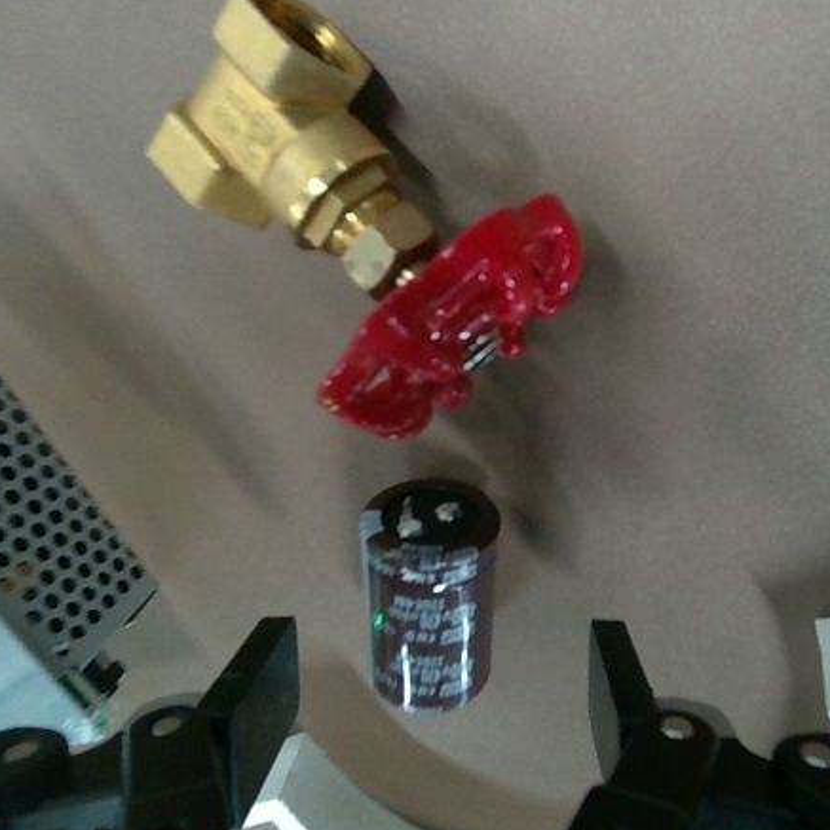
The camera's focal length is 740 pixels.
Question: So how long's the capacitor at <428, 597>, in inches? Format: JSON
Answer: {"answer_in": 2.1}

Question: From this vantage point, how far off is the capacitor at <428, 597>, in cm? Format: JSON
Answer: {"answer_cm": 15.0}

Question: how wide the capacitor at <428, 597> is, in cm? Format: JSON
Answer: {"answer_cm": 2.7}

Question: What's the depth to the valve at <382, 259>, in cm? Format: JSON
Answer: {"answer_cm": 11.9}

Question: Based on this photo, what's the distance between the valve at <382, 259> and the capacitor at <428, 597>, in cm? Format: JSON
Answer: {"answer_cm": 7.1}

